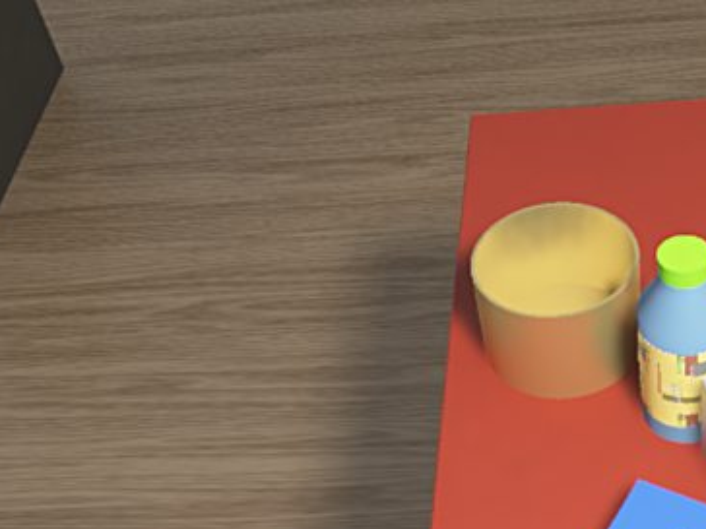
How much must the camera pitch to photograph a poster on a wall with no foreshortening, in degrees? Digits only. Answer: 41
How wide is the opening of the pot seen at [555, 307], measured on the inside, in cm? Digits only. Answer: 10.3
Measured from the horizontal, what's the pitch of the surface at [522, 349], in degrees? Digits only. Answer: 90
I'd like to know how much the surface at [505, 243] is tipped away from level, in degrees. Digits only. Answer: 90
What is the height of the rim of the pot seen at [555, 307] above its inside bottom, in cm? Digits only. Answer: 7.2
